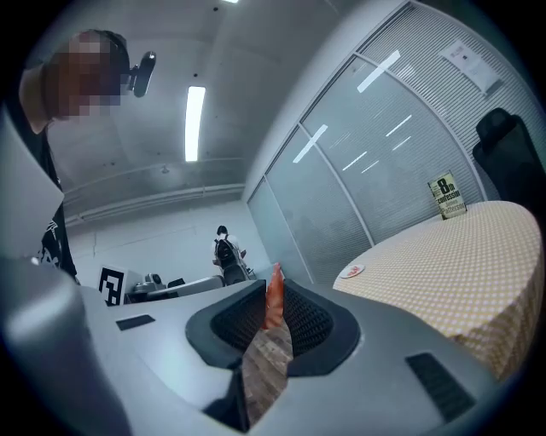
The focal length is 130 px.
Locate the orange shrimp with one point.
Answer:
[273,300]

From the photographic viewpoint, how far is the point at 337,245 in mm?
1439

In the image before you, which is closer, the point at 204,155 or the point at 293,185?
the point at 293,185

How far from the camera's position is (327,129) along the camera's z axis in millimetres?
1206

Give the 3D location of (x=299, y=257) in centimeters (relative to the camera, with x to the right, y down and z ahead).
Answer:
(41.1, 63.7, 200.1)

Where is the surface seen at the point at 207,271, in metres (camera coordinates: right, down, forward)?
(-1.327, 1.066, 2.311)

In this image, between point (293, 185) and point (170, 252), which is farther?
point (170, 252)

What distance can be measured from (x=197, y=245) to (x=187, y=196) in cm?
104.1

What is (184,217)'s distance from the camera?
253.7 cm

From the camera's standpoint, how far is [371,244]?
1.09m

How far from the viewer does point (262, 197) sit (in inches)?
99.13

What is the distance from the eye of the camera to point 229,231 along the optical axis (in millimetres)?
2786

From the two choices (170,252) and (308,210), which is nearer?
(308,210)

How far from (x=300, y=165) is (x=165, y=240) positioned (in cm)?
293.1

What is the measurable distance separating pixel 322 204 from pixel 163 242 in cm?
303.2

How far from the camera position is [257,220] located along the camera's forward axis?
2.88 m

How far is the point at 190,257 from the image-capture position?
228.8cm

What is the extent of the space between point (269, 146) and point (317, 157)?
3.242ft
